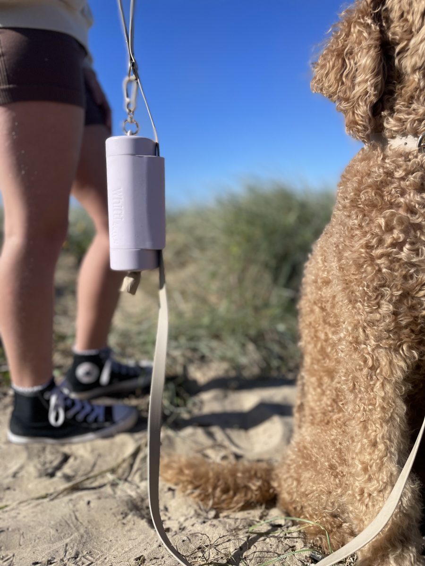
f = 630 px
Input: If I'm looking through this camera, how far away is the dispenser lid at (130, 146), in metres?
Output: 0.897 metres from the camera.
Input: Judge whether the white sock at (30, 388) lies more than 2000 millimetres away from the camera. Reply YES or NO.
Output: NO.
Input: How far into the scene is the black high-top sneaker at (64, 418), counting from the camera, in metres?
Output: Looks like 1.225 metres.
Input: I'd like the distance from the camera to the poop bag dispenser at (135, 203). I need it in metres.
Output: Close to 0.902 metres.
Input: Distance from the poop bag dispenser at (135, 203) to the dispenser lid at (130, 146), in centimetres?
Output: Looks like 8.1 centimetres.
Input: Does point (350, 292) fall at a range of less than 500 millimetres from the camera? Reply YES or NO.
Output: NO.
